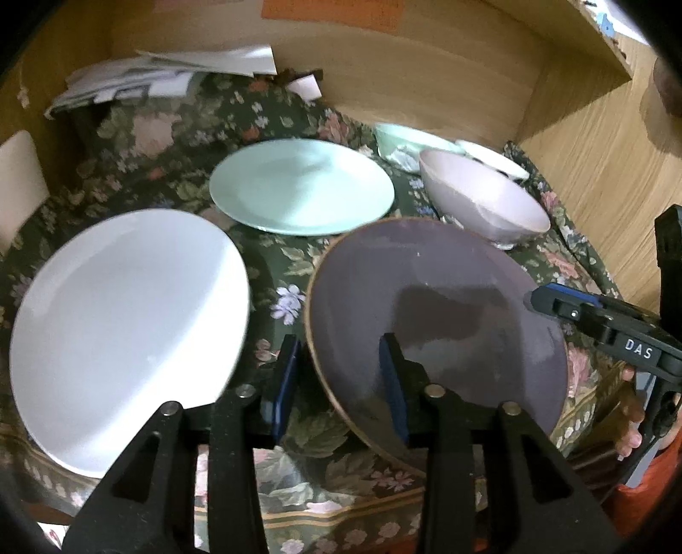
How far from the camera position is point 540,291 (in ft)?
0.501

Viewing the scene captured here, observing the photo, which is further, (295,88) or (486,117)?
(486,117)

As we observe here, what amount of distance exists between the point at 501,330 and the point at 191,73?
1.122ft

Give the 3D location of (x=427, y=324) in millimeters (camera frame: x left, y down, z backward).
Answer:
(-56, 33, -161)

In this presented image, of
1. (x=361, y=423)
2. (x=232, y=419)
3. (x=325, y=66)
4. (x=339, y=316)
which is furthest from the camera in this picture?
(x=325, y=66)

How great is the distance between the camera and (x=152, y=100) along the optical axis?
0.175m

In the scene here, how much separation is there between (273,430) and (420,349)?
0.106 m

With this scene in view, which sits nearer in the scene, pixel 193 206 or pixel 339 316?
pixel 339 316

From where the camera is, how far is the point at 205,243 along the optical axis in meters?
0.161

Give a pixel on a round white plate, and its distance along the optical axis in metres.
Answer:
(128, 337), 0.117 metres

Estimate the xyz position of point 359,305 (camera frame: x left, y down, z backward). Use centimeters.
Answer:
(-1.1, 1.8, -15.4)

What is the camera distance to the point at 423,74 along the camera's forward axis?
327 millimetres

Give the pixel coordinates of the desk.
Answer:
[306,272]

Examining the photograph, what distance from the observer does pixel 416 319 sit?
0.531 feet

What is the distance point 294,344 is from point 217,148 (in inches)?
10.64

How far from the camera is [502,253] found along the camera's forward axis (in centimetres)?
20.1

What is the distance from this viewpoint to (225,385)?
0.318ft

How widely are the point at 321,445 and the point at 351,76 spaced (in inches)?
17.75

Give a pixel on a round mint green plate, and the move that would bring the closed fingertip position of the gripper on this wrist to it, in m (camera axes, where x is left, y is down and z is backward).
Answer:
[300, 185], offset (0.041, -0.127, -0.128)

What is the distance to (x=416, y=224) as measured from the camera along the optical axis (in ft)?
0.675
